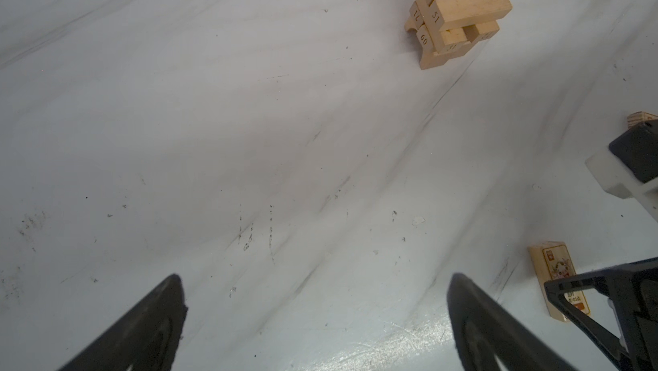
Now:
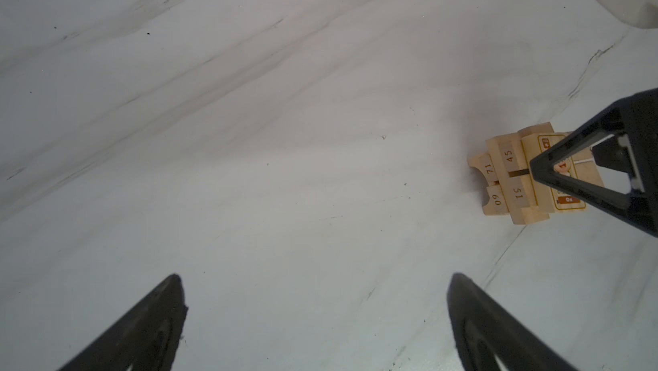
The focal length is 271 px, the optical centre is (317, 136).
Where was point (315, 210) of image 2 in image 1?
[263, 70]
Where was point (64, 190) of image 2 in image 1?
[23, 62]
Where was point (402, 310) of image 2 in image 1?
[346, 147]
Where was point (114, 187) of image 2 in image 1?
[70, 58]
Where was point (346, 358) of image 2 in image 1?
[295, 187]
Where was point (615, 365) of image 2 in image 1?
[542, 183]
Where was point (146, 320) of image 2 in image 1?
on the gripper
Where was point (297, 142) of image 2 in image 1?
[244, 17]
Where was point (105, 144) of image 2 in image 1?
[60, 23]
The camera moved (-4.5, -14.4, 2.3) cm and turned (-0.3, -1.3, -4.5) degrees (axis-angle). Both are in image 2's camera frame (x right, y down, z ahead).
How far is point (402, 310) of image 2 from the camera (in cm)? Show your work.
Same point in image 1: (346, 147)
Lens distortion: small, but non-square pixels can throw off triangulation
Depth by eye ≈ 25.9 cm
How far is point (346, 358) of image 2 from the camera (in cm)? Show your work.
Same point in image 1: (295, 187)
Lens distortion: small, but non-square pixels can throw off triangulation
Depth by eye ≈ 24.4 cm
